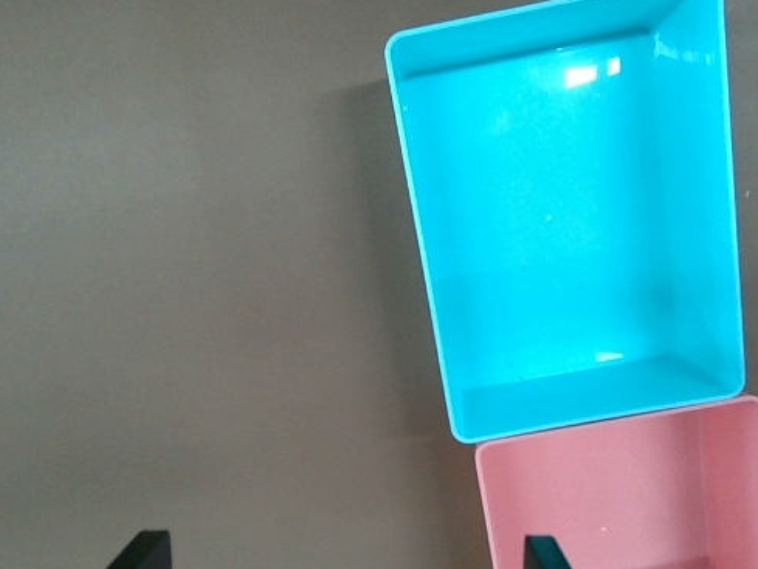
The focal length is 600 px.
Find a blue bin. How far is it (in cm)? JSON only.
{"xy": [566, 121], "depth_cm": 52.8}
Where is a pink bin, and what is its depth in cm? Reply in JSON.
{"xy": [653, 501], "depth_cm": 60.9}
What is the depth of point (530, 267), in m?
0.56
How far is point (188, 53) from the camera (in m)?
0.52
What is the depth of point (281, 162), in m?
0.54
